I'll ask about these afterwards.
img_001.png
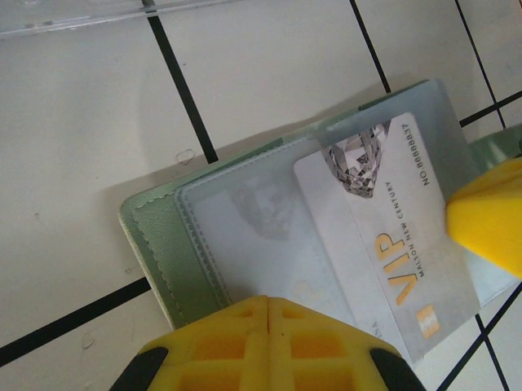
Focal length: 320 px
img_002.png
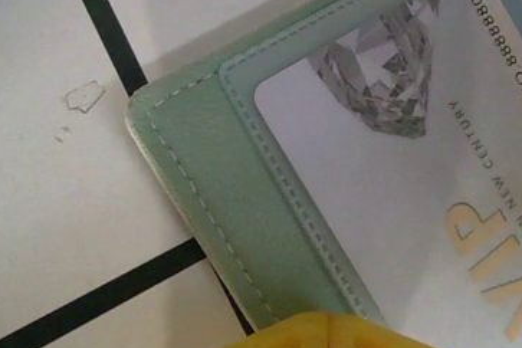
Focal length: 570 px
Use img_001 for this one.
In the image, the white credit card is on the right.
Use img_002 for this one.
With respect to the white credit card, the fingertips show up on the left side of the frame.
